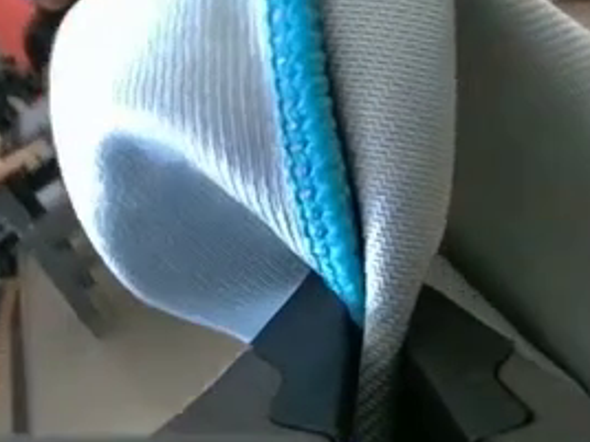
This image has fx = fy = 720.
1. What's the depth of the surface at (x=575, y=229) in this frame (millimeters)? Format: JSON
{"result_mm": 112}
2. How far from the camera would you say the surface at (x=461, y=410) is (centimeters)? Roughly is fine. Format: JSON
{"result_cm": 6}
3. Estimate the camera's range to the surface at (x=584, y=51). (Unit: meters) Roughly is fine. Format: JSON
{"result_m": 0.11}
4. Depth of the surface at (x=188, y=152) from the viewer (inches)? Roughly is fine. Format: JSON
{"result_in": 4}
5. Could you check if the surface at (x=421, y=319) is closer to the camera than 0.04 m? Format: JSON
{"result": false}
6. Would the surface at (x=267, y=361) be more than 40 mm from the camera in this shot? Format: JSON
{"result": true}
